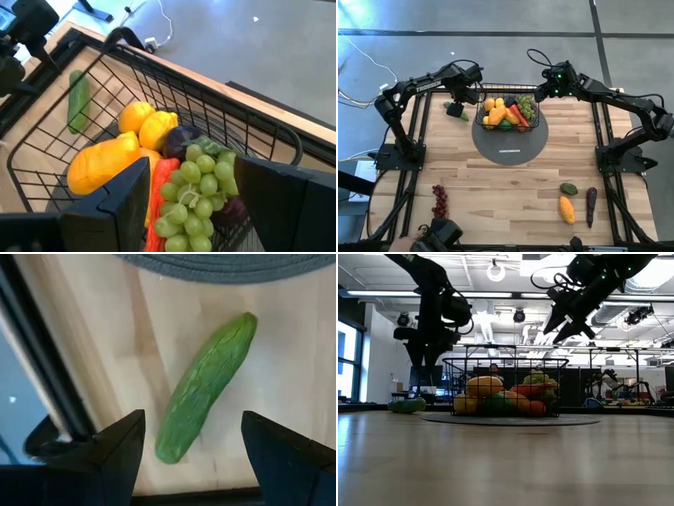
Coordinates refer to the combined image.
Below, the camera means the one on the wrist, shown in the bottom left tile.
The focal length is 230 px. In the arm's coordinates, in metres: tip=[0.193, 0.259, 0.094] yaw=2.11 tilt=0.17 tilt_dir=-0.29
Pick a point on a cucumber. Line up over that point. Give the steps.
Cucumber: at (205, 385)
Going straight down, the gripper lands at: (202, 366)
Offset right in the image ≈ 0.003 m
Offset up in the image ≈ -0.015 m
Image right, in the arm's axes = (cos(yaw), sin(yaw)) = (cos(2.11), sin(2.11)) = (-0.513, 0.858)
Image up, in the arm's axes = (-sin(yaw), cos(yaw)) = (-0.858, -0.513)
Move = offset right × image right + offset up × image up = 0.003 × (-0.513, 0.858) + (-0.015) × (-0.858, -0.513) = (0.011, 0.010) m
Goal = tip + move = (0.193, 0.259) + (0.011, 0.010) = (0.204, 0.269) m
Distance to move = √(0.011² + 0.010²) = 0.015 m
Already lined up (within 0.02 m)? 0.015 < 0.02, so yes
